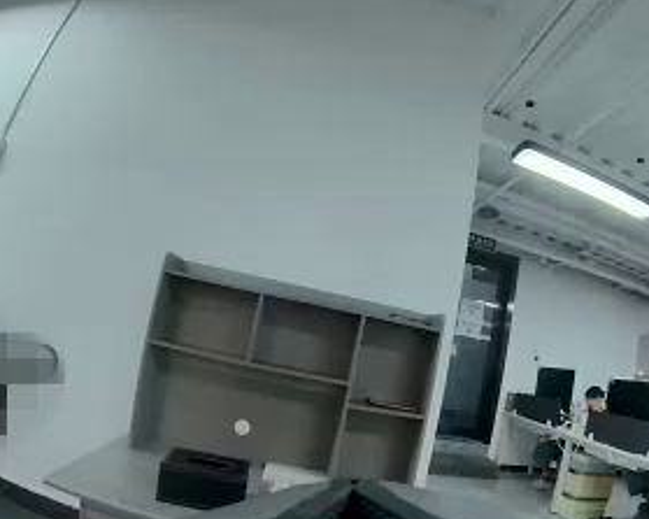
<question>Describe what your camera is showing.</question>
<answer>It shows a tilted view of an office, with a grey shelf unit and a black box on a surface against a pale wall, and a dark door and a person near computer monitors off to the right.</answer>
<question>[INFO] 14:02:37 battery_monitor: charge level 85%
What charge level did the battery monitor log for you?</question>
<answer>The battery monitor logged a charge level of 85%.</answer>
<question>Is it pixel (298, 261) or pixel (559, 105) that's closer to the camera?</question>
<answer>pixel (298, 261)</answer>
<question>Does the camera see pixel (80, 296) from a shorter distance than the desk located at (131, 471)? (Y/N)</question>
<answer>N</answer>
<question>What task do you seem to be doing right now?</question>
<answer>No clear task can be made out, as I don't seem to be holding or handling anything in this view.</answer>
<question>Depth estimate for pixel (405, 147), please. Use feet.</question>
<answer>4</answer>
